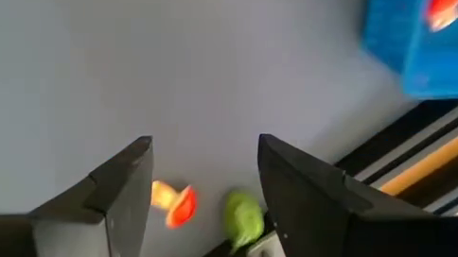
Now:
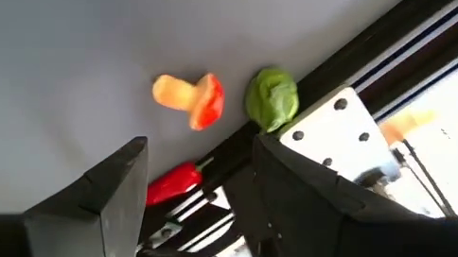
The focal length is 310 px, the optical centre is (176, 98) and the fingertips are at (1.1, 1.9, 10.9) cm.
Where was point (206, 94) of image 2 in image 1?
[178, 195]
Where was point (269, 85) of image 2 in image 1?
[235, 201]
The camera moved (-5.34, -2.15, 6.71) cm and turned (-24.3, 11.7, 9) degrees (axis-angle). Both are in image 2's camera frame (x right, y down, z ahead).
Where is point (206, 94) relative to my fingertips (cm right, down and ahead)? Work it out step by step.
Same point in image 1: (178, 195)
Lens distortion: small
With the camera's turn undone = (178, 195) rotated by (24.3, -11.7, -9) degrees = (119, 64)
Disparity in x = 119 - 206 = -87 px
Pixels from centre = 119 - 176 = -57 px
Depth = (focal length × move right - pixels from centre × move ahead) / disparity = (310 × (-5.34) - (-57) × 6.71) / (-87) = (-1655.4 - (-382.47)) / (-87) = -1272.93 / (-87) = 14.6 cm
Right of the camera = (x - centre x) × depth / focal length = (206 - 176) × 14.6 / 310 = 1.4 cm
Down from the camera = (y - centre y) × depth / focal length = (94 - 98) × 14.6 / 310 = -0.2 cm
From the fingertips = (right, down, depth) - fingertips = (1.4, -0.2, 14.6) - (1.1, 1.9, 10.9) = (0.3, -2.1, 3.7) cm
Between the fingers? no
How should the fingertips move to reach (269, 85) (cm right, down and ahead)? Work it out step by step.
Same point in image 1: (235, 201)
Lens distortion: small
With the camera's turn undone = (235, 201) rotated by (24.3, -11.7, -9) degrees = (174, 60)
Disparity in x = 174 - 269 = -95 px
Pixels from centre = 174 - 176 = -2 px
Depth = (focal length × move right - pixels from centre × move ahead) / disparity = (310 × (-5.34) - (-2) × 6.71) / (-95) = (-1655.4 - (-13.42)) / (-95) = -1641.98 / (-95) = 17.3 cm
Right of the camera = (x - centre x) × depth / focal length = (269 - 176) × 17.3 / 310 = 5.2 cm
Down from the camera = (y - centre y) × depth / focal length = (85 - 98) × 17.3 / 310 = -0.7 cm
From the fingertips = (right, down, depth) - fingertips = (5.2, -0.7, 17.3) - (1.1, 1.9, 10.9) = (4.1, -2.6, 6.4) cm
Between the fingers? no
